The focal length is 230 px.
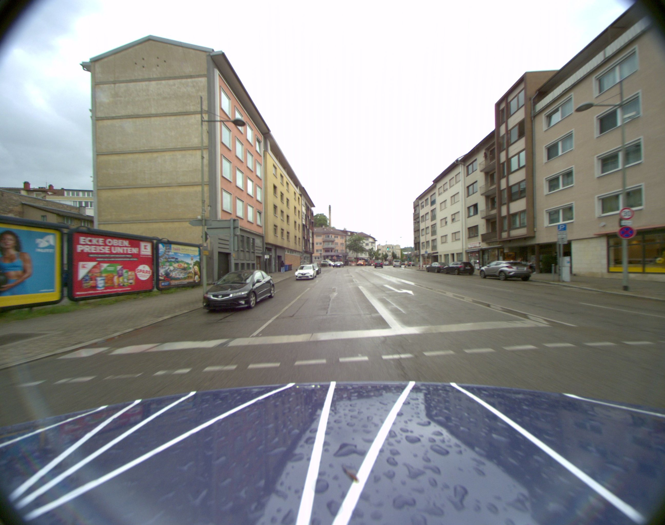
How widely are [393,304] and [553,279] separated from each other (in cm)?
1452

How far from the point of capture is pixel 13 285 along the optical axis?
7305mm

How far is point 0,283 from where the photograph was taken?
702 cm

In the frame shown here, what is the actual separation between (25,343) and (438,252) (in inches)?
1828

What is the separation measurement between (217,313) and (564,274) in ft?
67.0

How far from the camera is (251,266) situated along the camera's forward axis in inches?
968

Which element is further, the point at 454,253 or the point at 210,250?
the point at 454,253

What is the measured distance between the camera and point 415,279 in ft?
64.4

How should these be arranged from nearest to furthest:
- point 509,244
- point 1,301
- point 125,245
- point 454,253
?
point 1,301 < point 125,245 < point 509,244 < point 454,253

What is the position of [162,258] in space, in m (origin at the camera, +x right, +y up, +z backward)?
(-9.59, 0.35, -13.02)

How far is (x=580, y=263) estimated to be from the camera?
17.7m

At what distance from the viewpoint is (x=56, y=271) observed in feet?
27.5

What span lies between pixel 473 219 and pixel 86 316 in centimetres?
3726

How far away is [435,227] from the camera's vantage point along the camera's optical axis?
44.6 m

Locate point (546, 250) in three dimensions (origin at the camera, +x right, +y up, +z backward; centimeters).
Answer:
(2111, 147, -2321)

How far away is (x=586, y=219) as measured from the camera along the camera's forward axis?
17128mm

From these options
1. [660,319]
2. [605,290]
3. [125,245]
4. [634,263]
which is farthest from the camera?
[634,263]

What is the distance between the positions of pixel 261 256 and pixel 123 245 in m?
17.4

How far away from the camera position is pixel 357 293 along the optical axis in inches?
476

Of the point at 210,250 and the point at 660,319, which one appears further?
the point at 210,250

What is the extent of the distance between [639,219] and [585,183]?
4.45 m

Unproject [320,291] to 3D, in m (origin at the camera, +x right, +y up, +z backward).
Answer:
(-0.77, -1.56, -13.66)

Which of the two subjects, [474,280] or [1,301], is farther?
[474,280]
